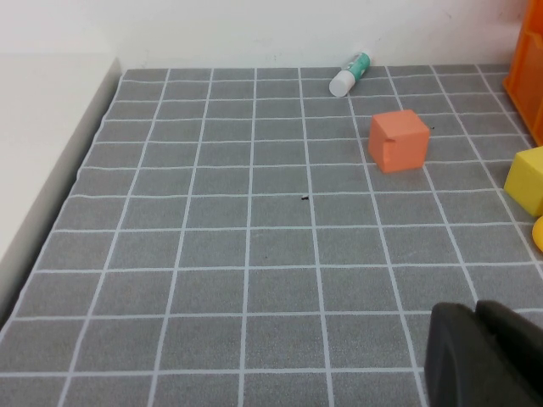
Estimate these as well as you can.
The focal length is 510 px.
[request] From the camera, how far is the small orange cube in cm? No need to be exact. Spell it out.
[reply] Forty-two centimetres
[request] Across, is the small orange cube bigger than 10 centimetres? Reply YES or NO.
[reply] NO
